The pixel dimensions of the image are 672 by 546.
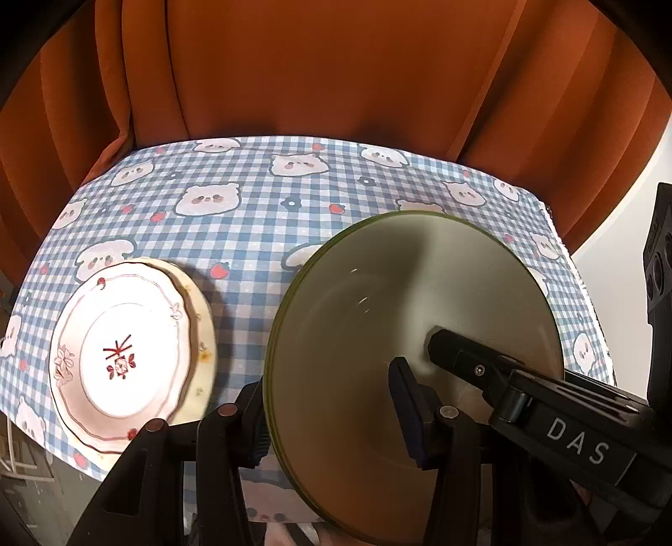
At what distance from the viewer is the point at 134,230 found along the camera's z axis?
0.27 m

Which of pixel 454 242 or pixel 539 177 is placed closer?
pixel 454 242

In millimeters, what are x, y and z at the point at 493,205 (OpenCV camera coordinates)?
(335, -191, 466)

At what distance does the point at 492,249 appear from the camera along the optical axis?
0.335ft

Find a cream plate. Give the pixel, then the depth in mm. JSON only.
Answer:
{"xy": [202, 336], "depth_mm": 183}

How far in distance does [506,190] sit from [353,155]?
0.40 metres

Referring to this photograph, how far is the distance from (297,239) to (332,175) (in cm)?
16.3

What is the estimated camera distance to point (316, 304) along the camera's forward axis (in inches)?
3.59

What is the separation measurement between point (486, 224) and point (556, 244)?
10.51 inches

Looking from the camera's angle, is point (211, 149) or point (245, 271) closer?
point (245, 271)

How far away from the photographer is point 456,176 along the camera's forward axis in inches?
19.20

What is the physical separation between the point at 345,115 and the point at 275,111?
0.447 ft

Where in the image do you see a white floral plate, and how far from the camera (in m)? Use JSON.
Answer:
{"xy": [122, 353], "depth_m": 0.171}

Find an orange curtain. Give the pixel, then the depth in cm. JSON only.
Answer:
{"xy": [336, 76], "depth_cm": 33.9}

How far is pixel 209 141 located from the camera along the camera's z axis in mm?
412

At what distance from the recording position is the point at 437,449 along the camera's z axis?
6.3cm

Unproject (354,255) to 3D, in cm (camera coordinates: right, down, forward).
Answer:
(0.6, -1.5, 9.8)

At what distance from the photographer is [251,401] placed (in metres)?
0.08

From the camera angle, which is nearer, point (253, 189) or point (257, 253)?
point (257, 253)

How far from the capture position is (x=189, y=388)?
158 mm
